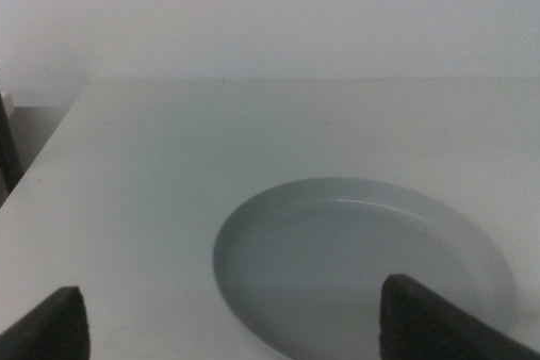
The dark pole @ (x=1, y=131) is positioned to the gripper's left.
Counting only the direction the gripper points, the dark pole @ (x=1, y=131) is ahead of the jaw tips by 31.9 cm.
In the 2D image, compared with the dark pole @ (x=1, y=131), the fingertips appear lower.
